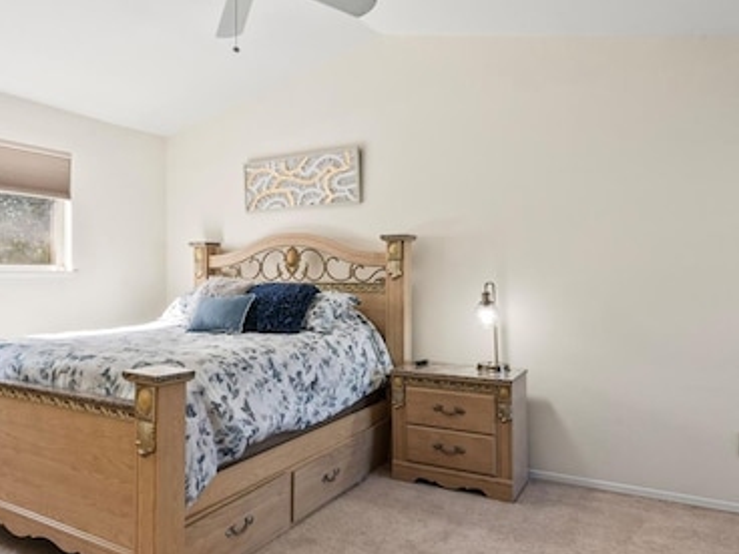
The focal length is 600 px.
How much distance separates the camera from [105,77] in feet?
12.4

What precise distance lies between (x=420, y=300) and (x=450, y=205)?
0.64 metres

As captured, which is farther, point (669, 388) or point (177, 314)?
point (177, 314)

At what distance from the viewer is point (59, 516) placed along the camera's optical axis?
7.24ft

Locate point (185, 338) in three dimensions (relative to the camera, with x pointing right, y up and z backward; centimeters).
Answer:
(-102, -34, -320)

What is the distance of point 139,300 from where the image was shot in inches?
186

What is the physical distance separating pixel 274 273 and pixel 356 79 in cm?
151

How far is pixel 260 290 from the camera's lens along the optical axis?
12.4 feet

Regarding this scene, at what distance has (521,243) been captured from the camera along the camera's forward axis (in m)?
3.76

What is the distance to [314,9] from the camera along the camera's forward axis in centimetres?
356

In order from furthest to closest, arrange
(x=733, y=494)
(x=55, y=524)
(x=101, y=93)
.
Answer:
(x=101, y=93)
(x=733, y=494)
(x=55, y=524)

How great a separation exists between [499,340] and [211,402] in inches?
81.1

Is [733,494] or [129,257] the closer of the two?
[733,494]

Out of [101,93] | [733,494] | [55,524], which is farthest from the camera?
[101,93]

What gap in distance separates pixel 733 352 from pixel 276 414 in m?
2.35

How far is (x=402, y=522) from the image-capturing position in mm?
2956

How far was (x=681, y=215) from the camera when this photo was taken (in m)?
3.42

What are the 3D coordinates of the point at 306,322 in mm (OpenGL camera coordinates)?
(-400, -276, -3660)

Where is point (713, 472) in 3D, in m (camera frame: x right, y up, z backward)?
(1.75, -1.01, -3.38)

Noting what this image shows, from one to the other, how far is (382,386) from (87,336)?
1790mm

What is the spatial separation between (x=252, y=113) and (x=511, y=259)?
2284 millimetres

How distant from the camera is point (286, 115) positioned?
4513 mm
